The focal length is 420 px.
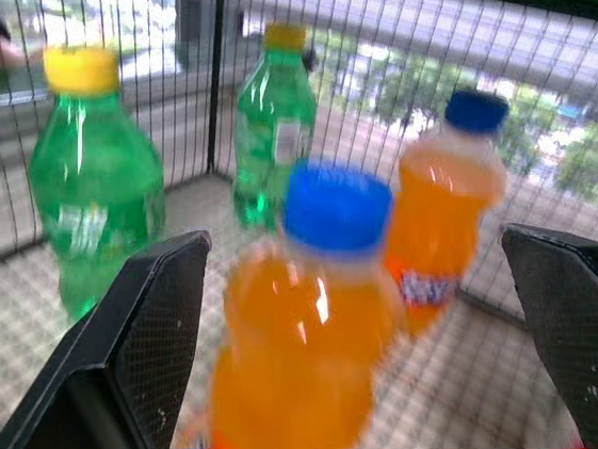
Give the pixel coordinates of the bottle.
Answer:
(307, 323)

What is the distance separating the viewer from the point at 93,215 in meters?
0.195

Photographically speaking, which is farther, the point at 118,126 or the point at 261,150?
the point at 261,150

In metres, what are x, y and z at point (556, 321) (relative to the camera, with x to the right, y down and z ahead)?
(0.049, 0.019, 0.079)

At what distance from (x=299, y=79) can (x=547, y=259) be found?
0.841ft

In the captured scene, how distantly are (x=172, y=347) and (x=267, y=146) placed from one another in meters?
0.254

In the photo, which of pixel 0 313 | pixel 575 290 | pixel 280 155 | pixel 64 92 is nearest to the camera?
pixel 575 290

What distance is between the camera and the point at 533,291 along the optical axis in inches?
3.45

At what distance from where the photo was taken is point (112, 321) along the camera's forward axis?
0.063 meters

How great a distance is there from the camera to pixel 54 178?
0.605 feet

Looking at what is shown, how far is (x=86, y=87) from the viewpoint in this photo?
0.179 meters

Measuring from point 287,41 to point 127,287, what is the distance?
26.0 centimetres

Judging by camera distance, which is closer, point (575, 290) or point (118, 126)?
point (575, 290)

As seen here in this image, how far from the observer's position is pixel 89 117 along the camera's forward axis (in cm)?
18.6

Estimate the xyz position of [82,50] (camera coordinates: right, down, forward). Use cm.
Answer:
(-9.1, -7.3, 17.5)

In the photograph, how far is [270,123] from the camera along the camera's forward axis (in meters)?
0.310

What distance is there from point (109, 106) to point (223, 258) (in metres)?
0.154

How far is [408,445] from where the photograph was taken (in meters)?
0.223
